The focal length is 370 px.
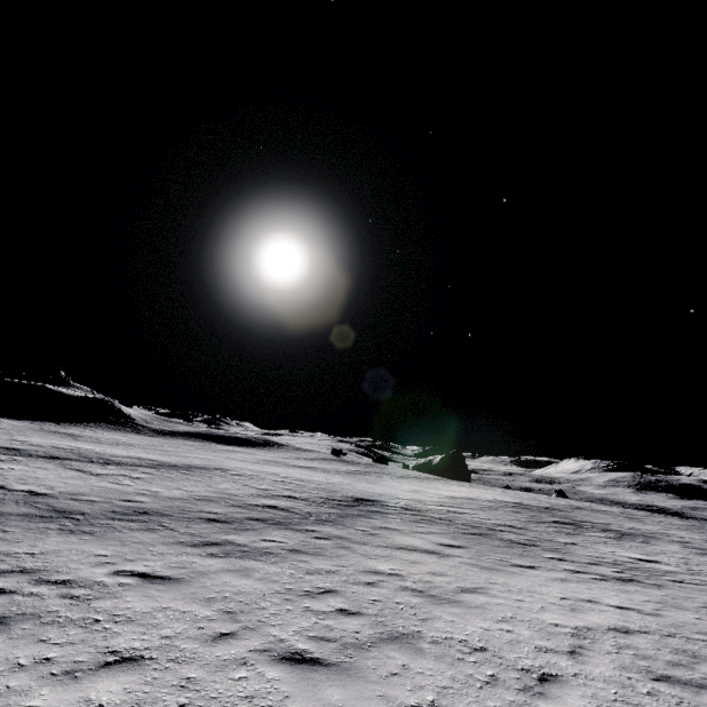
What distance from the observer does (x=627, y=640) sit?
23.1ft

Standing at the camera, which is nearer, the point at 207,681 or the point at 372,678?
the point at 207,681

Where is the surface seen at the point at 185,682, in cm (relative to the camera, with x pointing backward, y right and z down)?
(-426, -196, 390)

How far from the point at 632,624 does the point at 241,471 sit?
2601 cm

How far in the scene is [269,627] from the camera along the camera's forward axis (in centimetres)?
582

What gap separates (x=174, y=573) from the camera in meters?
7.65

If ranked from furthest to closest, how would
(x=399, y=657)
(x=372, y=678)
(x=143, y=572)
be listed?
(x=143, y=572) > (x=399, y=657) > (x=372, y=678)

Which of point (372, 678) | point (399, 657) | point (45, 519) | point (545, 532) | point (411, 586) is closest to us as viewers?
point (372, 678)

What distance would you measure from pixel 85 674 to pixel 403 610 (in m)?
5.23

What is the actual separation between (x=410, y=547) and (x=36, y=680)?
10.7 m

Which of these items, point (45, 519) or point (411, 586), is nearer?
point (411, 586)

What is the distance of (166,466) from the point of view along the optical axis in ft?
85.4

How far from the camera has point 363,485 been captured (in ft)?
102

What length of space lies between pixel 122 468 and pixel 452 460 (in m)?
60.0

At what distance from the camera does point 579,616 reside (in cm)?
805

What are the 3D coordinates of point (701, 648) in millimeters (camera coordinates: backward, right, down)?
(-7097, 6946, 5926)

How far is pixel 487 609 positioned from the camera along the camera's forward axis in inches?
306

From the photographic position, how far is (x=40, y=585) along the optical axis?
251 inches

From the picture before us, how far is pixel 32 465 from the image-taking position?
752 inches

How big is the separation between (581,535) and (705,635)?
14291mm

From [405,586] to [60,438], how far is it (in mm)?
40263

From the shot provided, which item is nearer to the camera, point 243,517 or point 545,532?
point 243,517

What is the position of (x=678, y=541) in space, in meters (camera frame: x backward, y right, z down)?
(-23.41, 21.28, 12.48)
